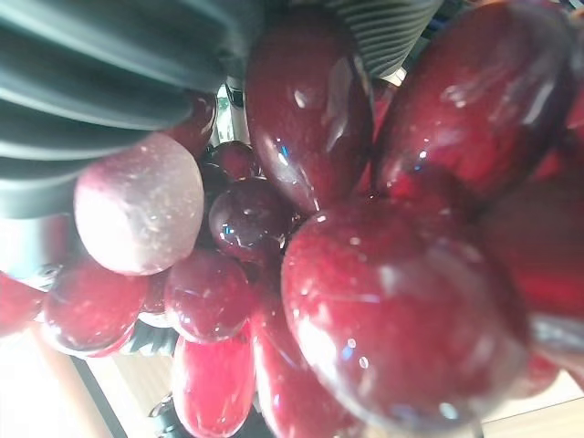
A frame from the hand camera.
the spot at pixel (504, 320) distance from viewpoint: 4.7 centimeters
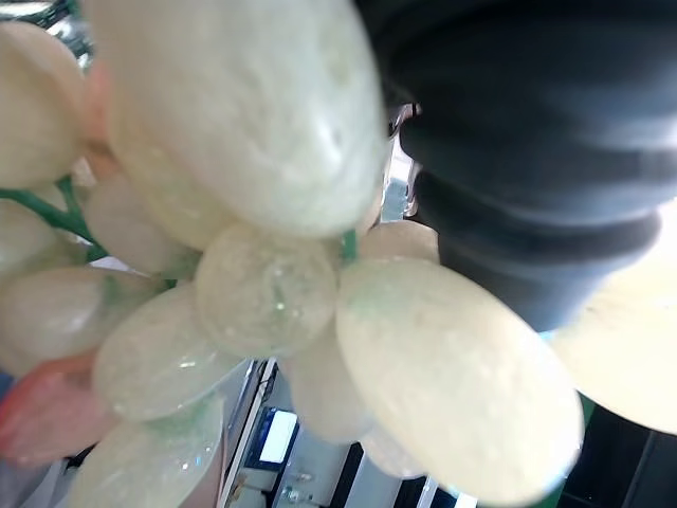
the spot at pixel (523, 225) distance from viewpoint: 5.6 centimeters
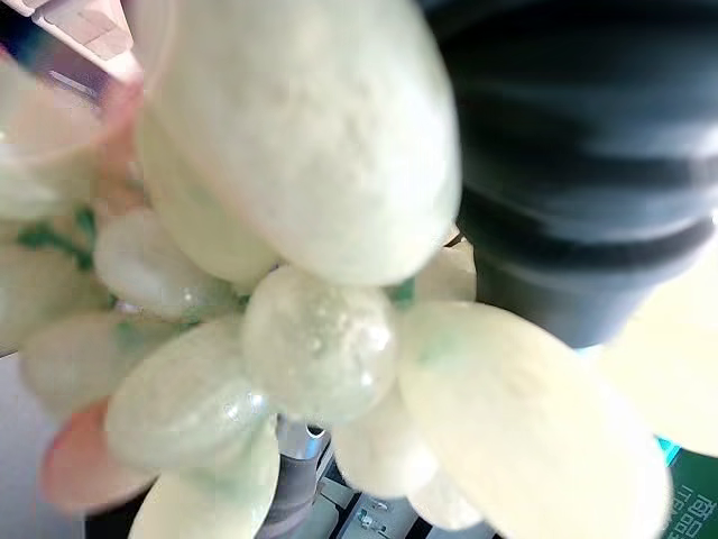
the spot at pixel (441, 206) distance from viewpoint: 6.2 centimeters
